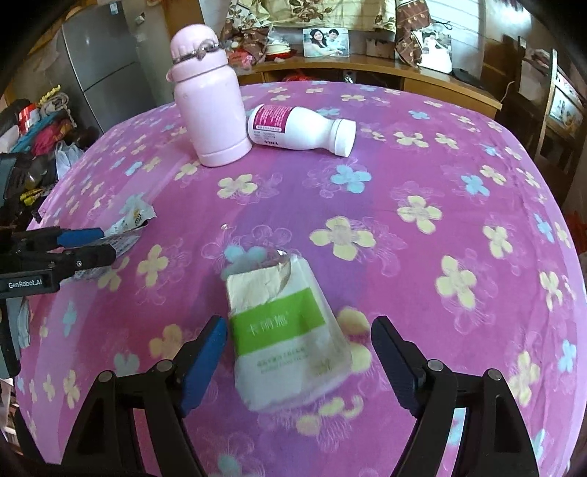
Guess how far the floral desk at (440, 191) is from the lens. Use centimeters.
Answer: around 17.7 cm
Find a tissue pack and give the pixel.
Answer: (290, 338)
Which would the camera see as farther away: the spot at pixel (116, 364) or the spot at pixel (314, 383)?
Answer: the spot at pixel (116, 364)
